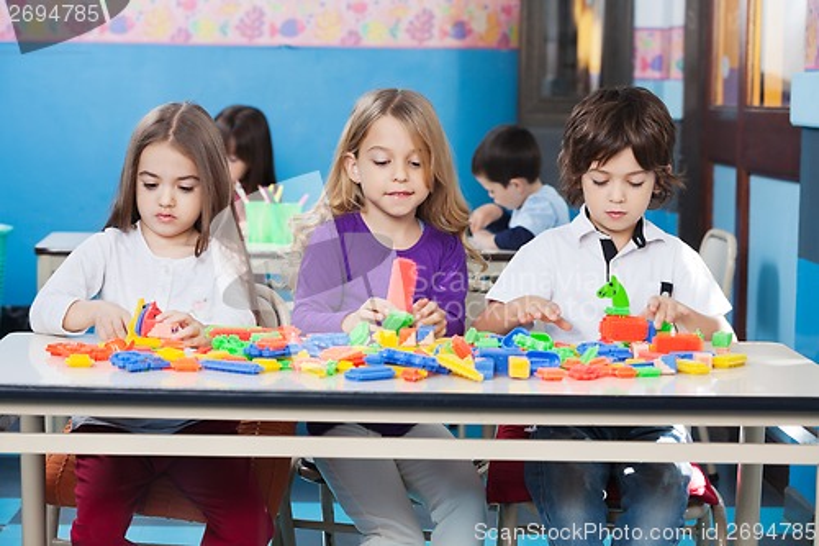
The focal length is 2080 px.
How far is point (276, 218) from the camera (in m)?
6.047
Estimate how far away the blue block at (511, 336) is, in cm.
337.7
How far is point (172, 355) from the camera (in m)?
3.162
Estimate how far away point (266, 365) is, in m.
3.100
